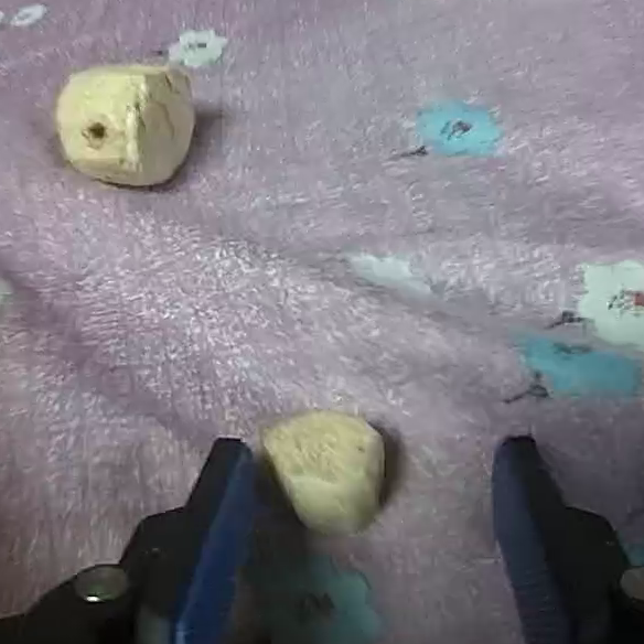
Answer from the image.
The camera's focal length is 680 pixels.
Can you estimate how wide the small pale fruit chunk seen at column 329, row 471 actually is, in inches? 0.8 in.
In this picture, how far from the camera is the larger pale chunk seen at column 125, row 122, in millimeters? 154 mm.
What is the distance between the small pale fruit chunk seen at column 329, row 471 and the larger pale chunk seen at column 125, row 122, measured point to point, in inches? 3.9 in.
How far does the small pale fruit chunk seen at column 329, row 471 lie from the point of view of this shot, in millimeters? 110 mm.
